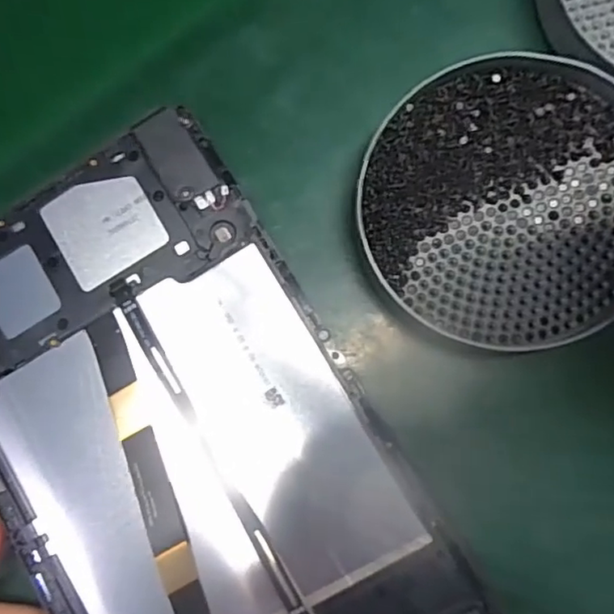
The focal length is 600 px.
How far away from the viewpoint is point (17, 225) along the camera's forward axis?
0.238 m

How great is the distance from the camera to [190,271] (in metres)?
0.240

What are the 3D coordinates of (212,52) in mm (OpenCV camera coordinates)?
(-45, -113, 277)

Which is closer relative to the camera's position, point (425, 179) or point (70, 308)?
point (70, 308)

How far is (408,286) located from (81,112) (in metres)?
0.165

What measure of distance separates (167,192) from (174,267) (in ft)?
0.102

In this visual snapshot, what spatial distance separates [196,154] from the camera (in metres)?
0.245

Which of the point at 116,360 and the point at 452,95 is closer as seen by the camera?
the point at 116,360

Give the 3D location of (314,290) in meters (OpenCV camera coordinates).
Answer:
(0.001, -0.006, 0.264)

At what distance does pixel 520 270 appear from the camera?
0.262 meters

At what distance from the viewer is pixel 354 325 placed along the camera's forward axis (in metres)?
0.262

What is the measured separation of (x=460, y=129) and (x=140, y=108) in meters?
0.136

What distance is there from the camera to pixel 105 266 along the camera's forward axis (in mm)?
237

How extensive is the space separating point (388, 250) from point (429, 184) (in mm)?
31

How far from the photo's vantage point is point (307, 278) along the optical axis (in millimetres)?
265

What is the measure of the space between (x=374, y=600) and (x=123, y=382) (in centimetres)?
12.7

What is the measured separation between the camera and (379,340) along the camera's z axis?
262 millimetres

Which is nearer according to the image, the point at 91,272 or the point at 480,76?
the point at 91,272

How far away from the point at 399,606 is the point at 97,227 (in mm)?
188

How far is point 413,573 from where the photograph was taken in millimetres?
226

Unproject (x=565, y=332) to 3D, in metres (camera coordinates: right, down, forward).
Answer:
(0.098, 0.011, 0.258)
